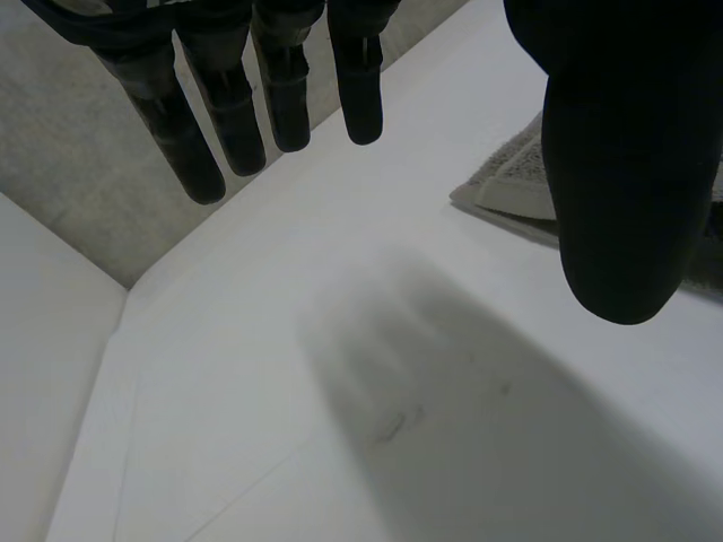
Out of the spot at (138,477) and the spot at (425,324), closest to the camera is the spot at (425,324).
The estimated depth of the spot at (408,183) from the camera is 364 millimetres.
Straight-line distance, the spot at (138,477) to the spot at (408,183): 292 millimetres.
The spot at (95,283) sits 619 millimetres from the camera.
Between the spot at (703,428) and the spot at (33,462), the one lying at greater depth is the spot at (33,462).
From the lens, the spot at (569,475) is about 148 millimetres away.
